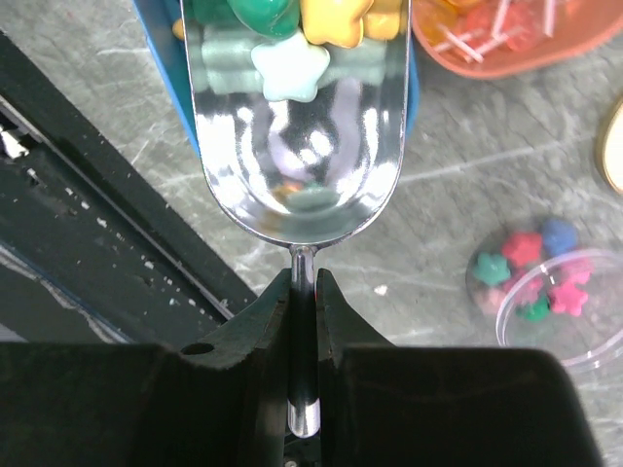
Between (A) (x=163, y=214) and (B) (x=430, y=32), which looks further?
(A) (x=163, y=214)

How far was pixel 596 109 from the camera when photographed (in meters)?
0.21

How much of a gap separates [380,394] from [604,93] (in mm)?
251

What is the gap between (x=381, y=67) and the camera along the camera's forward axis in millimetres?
108

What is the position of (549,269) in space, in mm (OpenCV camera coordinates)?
(143, 23, 236)

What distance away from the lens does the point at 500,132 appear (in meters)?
0.22

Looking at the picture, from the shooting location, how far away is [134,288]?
0.26m

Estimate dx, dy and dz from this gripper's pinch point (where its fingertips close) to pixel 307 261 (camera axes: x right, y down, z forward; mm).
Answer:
(2, -9, -28)

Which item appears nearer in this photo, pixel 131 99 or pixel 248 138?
pixel 248 138

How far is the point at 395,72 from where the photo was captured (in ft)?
0.35

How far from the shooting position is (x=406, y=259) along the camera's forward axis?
257 millimetres

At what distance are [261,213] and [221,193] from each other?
0.044 ft

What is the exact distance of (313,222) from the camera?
118 mm

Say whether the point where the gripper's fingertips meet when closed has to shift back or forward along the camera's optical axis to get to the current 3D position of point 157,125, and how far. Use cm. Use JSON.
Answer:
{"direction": "forward", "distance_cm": 5.9}

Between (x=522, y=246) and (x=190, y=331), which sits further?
(x=190, y=331)

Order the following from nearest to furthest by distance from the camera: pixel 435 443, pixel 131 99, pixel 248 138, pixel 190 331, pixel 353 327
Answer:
1. pixel 435 443
2. pixel 353 327
3. pixel 248 138
4. pixel 131 99
5. pixel 190 331

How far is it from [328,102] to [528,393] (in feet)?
0.31

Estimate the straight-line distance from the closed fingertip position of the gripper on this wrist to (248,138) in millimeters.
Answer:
60

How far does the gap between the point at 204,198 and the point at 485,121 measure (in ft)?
0.55

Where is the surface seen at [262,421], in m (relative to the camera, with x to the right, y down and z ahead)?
(-0.009, 0.030, 0.061)

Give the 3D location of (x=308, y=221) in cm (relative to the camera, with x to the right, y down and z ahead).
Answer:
(-0.3, -0.3, 11.9)

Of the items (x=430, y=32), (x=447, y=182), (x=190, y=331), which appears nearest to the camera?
(x=430, y=32)

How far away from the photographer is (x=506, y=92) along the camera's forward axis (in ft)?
0.68

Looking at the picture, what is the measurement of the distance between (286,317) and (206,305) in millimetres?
189

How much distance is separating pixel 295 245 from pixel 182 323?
18.9 centimetres

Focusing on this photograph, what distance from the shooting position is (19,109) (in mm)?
207

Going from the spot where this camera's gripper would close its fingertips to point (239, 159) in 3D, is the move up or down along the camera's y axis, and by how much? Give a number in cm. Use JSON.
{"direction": "up", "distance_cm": 4.0}
